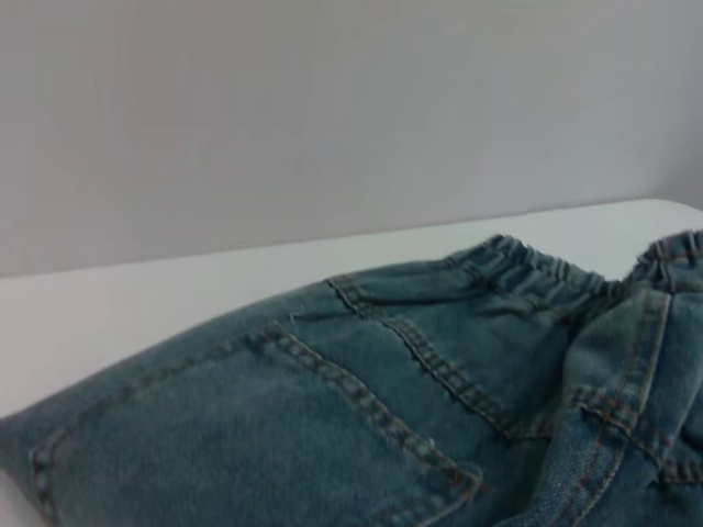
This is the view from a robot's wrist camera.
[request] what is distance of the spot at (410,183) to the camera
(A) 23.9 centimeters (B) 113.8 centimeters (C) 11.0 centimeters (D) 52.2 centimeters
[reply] (D)
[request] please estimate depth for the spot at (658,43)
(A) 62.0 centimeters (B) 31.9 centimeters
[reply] (A)
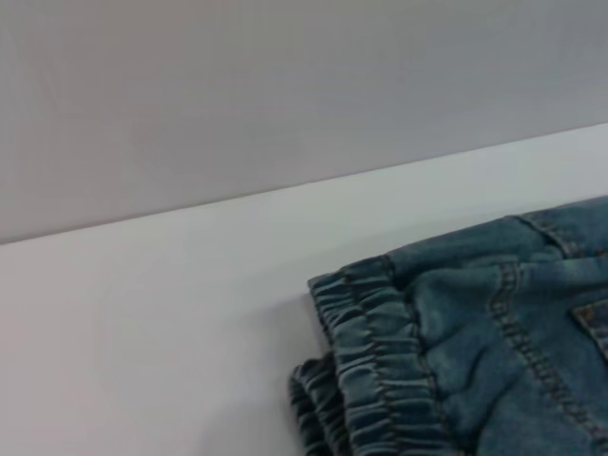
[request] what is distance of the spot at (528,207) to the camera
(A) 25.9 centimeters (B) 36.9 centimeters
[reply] (B)
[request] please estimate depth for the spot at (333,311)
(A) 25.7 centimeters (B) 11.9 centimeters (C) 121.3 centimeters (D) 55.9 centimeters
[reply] (A)
